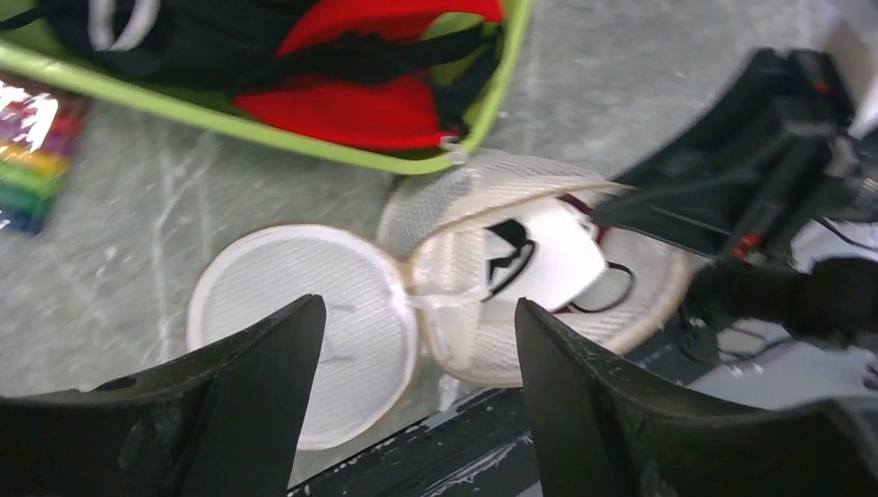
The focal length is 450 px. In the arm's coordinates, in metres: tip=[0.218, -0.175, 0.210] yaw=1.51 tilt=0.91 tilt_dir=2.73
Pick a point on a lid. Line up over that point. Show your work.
Lid: pixel (291, 261)
Where the gripper would land: (332, 264)
Error right in the image ≈ -0.024 m
Error up in the image ≈ 0.001 m
Image right, in the arm's axes = (cos(yaw), sin(yaw)) = (cos(1.51), sin(1.51)) = (0.061, 0.998)
Image up, in the arm's axes = (-sin(yaw), cos(yaw)) = (-0.998, 0.061)
Move = error right * image right + error up * image up = -0.024 * (0.061, 0.998) + 0.001 * (-0.998, 0.061) = (-0.002, -0.024) m
Goal = tip + move = (0.218, -0.175) + (-0.002, -0.024) = (0.216, -0.199) m
Length of the move = sqrt((-0.002)^2 + (-0.024)^2) = 0.024 m
Lined up already (within 0.02 m)? 0.024 >= 0.02, so no
